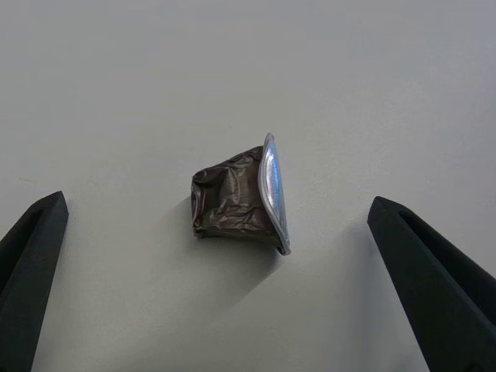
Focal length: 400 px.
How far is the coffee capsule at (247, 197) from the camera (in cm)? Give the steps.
True size ≈ 2.7 cm
Edge pixels: (191, 206), (283, 193)
Apparent size = √((283 − 191)² + (206 − 193)²) = 93 px
Distance = focal length × true size / apparent size = 400 × 2.7 / 93 = 11.6 cm
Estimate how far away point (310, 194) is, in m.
0.135
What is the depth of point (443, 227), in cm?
13.5
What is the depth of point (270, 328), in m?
0.121
